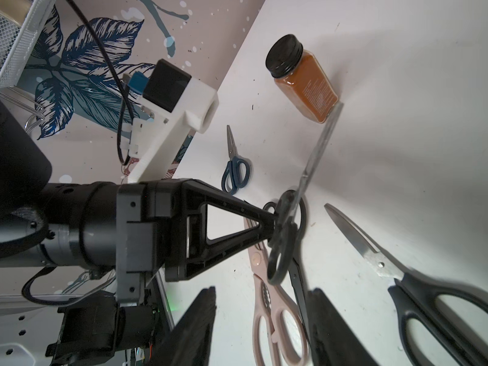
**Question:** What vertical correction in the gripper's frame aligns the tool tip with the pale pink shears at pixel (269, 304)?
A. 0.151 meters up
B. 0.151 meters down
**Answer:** B. 0.151 meters down

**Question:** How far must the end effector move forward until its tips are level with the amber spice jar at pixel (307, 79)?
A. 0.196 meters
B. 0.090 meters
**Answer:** A. 0.196 meters

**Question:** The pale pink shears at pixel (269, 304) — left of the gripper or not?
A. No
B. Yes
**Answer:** A. No

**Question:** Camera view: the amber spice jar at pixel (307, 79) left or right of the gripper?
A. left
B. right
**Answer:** B. right

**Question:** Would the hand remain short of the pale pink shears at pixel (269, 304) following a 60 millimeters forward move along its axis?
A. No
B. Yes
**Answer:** B. Yes

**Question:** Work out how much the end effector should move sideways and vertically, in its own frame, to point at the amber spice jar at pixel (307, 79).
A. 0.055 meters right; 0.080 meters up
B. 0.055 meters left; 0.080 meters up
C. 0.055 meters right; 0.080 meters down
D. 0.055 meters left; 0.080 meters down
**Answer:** A. 0.055 meters right; 0.080 meters up

